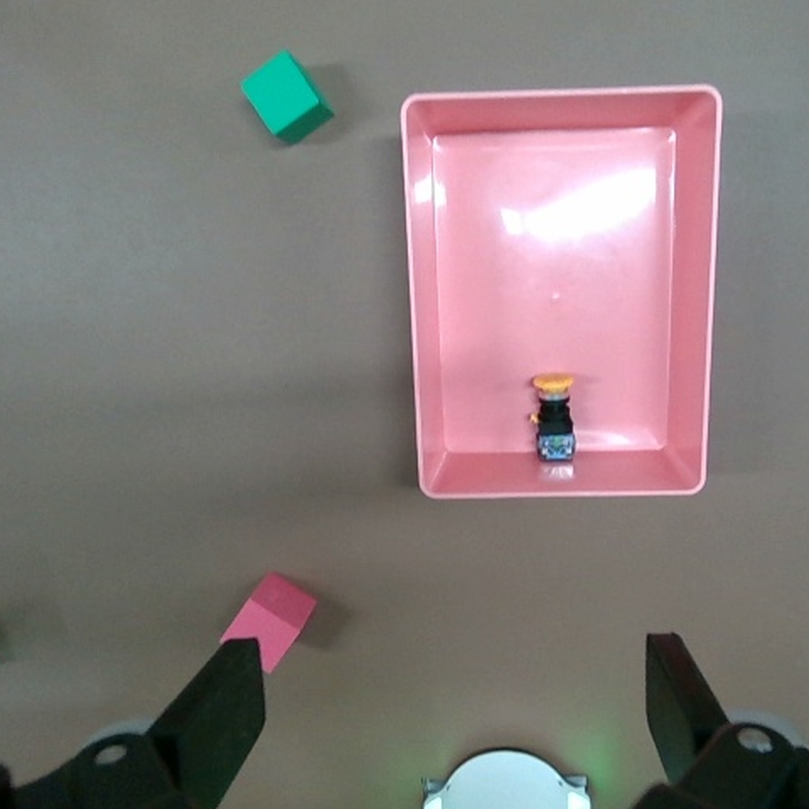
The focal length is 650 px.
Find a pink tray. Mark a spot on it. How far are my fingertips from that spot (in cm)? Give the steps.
Where the fingertips would meet: at (454, 644), depth ≈ 16.4 cm
Pink tray: at (696, 304), depth ≈ 55.6 cm
Forward = object depth − fingertip depth = 55.6 − 16.4 = 39.2 cm
Right of the fingertips ≈ 18.1 cm
Down from the fingertips ≈ -14.8 cm
Total distance = √(forward² + right² + down²) = √(39.2² + 18.1² + (-14.8)²) = 45.6 cm
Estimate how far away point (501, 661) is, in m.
0.704
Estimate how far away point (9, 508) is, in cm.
68.1
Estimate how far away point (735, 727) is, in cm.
10.8
